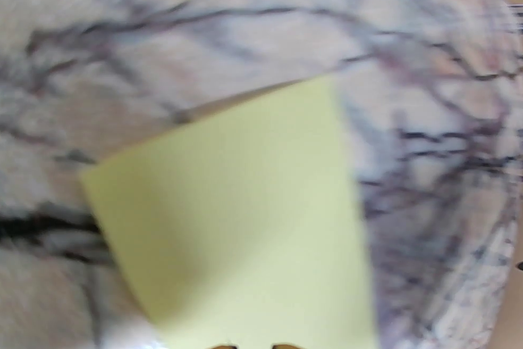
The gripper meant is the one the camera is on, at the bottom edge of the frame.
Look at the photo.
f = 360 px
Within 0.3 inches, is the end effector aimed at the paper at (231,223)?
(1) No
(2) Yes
1
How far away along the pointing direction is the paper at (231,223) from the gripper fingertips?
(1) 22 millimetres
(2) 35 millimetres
2
